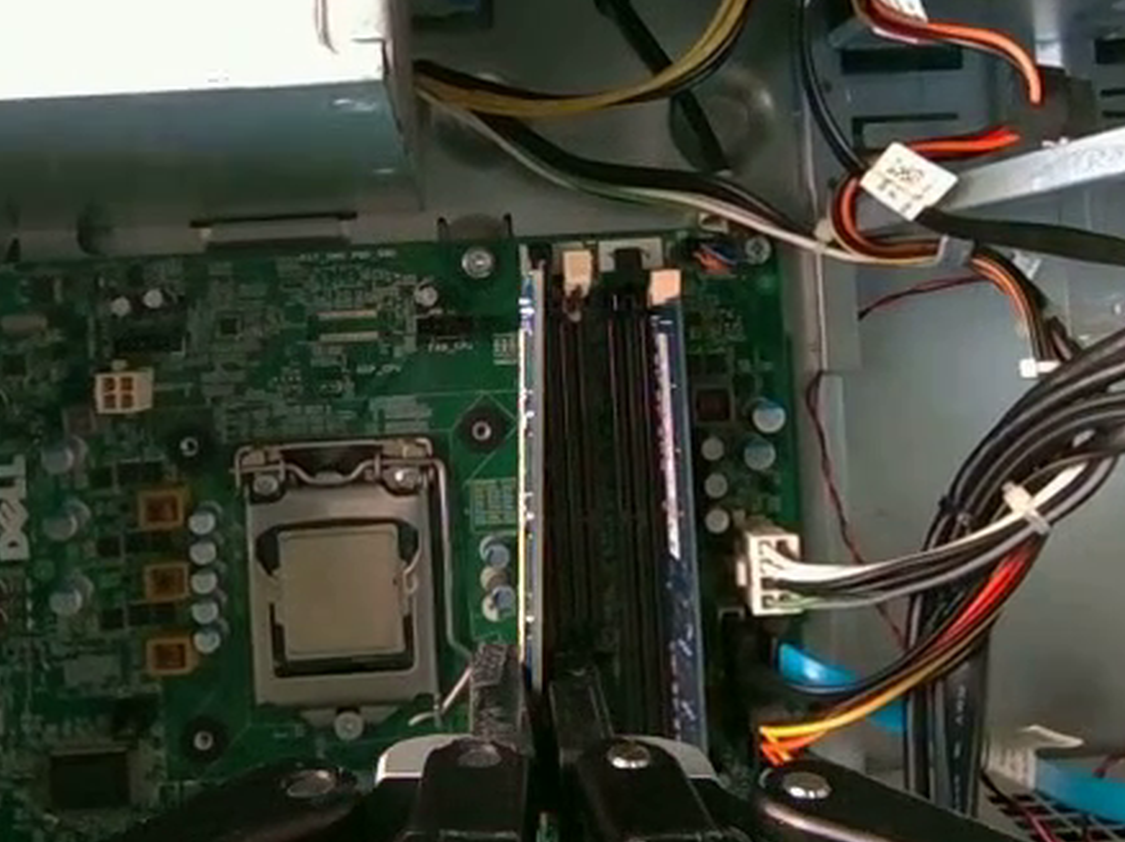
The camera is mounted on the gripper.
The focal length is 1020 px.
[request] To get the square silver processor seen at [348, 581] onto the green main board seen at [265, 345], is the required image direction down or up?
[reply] Up.
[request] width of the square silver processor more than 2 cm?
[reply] Yes.
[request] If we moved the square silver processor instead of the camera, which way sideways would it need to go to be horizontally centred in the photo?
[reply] Right.
